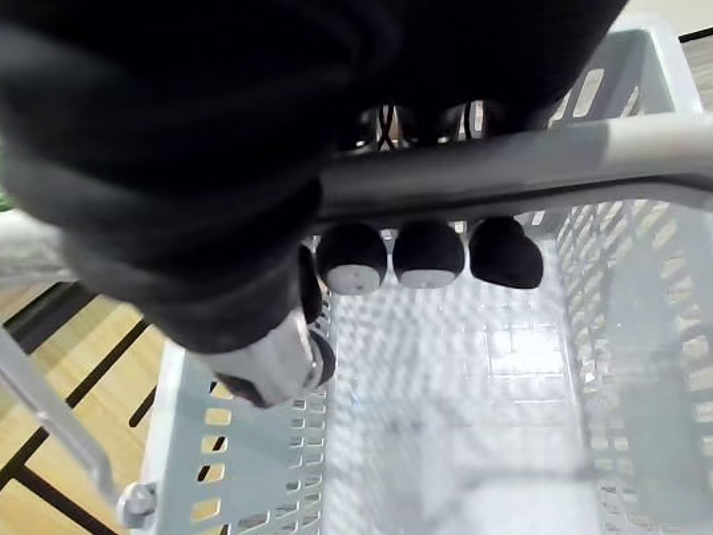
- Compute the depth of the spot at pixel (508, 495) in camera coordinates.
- ~28.3 cm
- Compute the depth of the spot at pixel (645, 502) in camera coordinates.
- ~20.3 cm
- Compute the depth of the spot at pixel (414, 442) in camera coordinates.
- ~31.0 cm
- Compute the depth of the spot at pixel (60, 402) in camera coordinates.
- ~13.9 cm
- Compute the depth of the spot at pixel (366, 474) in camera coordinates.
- ~30.7 cm
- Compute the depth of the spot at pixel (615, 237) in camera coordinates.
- ~23.9 cm
